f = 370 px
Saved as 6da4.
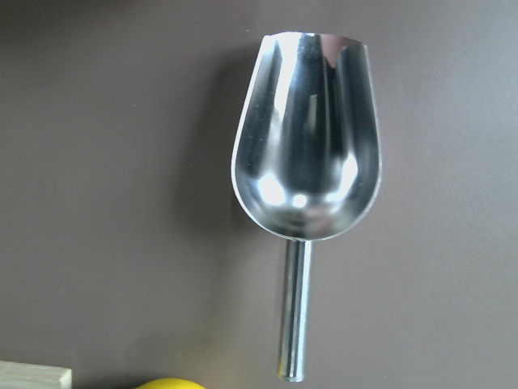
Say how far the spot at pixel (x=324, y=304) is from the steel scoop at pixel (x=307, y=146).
~13.1 cm

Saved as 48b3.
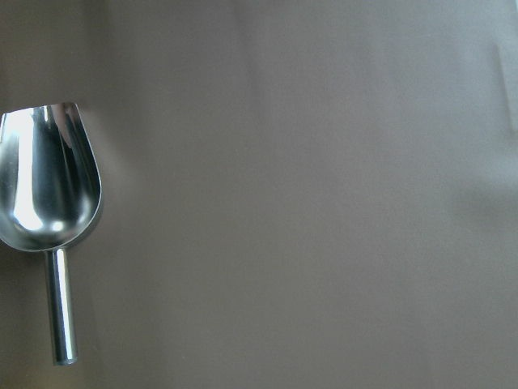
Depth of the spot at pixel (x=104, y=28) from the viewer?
~38.5 cm

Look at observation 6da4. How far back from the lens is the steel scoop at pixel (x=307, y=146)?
~26.9 cm

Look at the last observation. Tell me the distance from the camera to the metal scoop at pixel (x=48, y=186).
~35.3 cm

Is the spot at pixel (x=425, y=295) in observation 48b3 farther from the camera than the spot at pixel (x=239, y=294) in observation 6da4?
yes

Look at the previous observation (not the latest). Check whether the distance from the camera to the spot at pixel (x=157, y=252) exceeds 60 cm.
no

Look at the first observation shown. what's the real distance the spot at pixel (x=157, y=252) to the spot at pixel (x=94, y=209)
~5.9 cm

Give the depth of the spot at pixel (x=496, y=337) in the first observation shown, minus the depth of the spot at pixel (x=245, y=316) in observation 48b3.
-6.7 cm

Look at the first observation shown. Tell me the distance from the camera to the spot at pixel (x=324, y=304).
~30.4 cm

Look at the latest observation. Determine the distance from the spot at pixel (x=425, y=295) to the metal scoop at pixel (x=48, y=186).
~39.0 cm

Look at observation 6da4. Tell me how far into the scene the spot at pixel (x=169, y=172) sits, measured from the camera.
~29.0 cm

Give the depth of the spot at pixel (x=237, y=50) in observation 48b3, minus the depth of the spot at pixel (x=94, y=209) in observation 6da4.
9.9 cm

